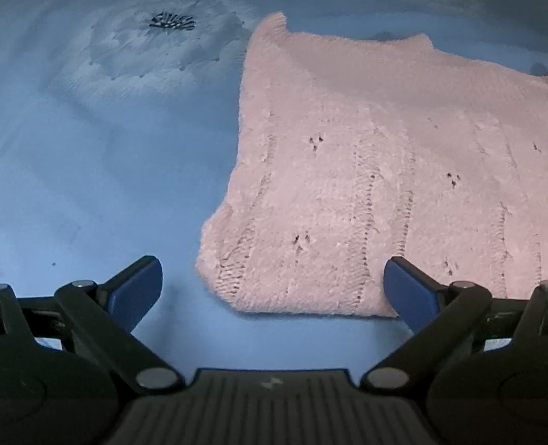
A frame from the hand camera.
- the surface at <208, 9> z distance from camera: 32.7 centimeters
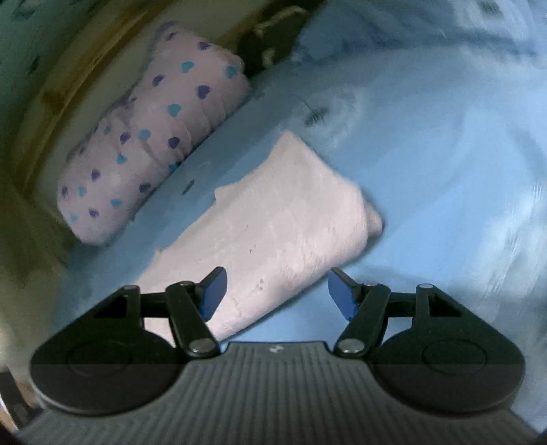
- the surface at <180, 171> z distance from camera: 74.3 centimeters
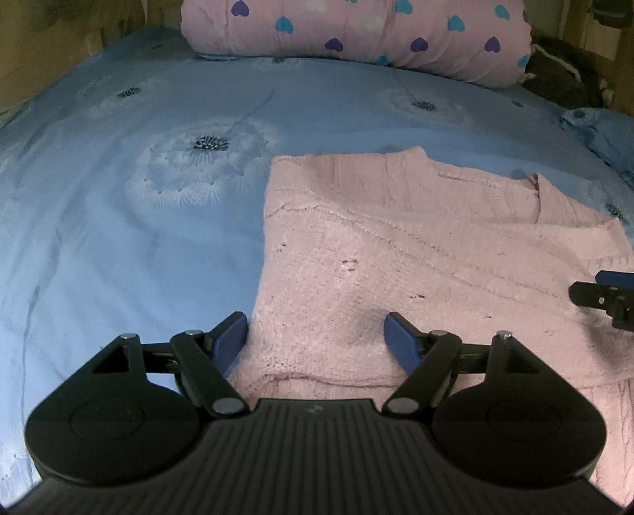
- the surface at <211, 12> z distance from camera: 46.3 centimeters
